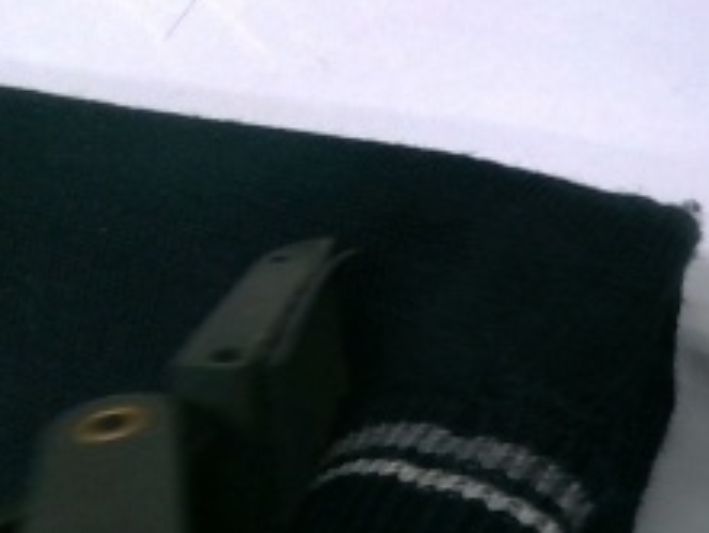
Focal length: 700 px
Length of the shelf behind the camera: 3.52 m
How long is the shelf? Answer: 3.52 m
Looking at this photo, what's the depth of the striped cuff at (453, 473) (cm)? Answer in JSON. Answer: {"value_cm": 7.6}
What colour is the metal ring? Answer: The ring is a brassy gold colour.
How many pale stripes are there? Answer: Two stripes
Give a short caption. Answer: A dark knitted item with pale stripes lies on a white surface beside grey gripper parts.
